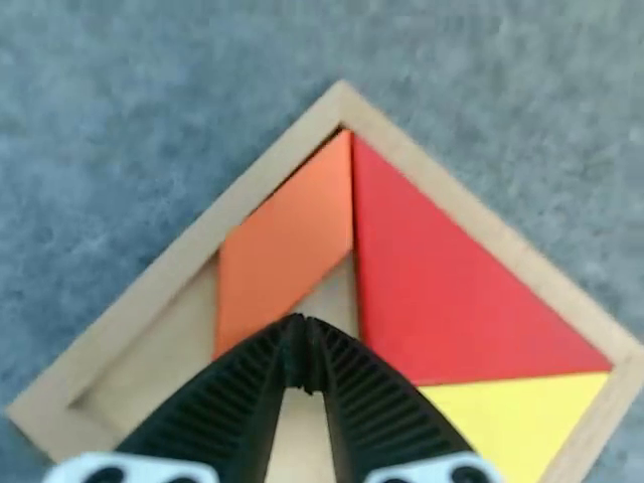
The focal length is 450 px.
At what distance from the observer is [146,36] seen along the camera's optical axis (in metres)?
0.136

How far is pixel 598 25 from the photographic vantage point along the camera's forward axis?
0.513ft

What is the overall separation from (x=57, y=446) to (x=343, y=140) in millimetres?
105

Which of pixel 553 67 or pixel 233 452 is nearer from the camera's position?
pixel 233 452

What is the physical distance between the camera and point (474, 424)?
4.65 inches

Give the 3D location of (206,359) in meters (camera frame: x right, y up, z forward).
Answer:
(-0.033, -0.031, 0.121)

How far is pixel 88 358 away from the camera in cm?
11.2

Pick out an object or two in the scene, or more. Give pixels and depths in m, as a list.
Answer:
- tray floor (151,372): 0.118 m
- orange parallelogram (286,242): 0.120 m
- big red triangle (443,271): 0.124 m

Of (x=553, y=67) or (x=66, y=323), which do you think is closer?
(x=66, y=323)

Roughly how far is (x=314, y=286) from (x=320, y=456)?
0.044 metres

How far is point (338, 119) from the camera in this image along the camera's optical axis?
129mm

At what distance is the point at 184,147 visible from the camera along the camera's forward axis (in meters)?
0.131

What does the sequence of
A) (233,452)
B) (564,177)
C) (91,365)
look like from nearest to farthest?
(233,452)
(91,365)
(564,177)

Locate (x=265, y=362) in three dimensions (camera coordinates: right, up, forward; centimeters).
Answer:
(-1.5, -2.7, 10.2)

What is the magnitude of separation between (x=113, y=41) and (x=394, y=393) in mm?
126

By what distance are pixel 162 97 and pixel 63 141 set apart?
0.030 metres

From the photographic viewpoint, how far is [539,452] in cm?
11.9

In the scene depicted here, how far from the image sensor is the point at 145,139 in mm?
130
